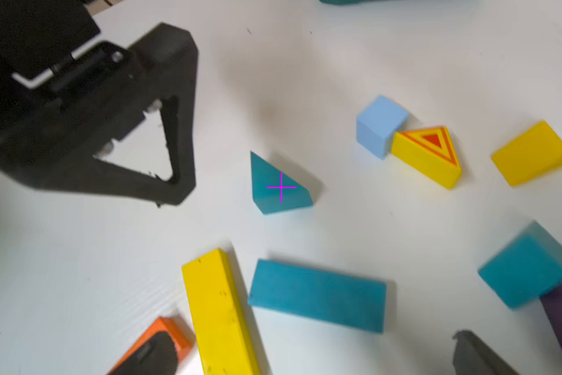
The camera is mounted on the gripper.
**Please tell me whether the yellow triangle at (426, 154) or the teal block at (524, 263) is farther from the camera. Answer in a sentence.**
Depth comparison of the yellow triangle at (426, 154) and the teal block at (524, 263): the farther is the yellow triangle.

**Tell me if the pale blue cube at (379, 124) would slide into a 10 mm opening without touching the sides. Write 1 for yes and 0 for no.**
0

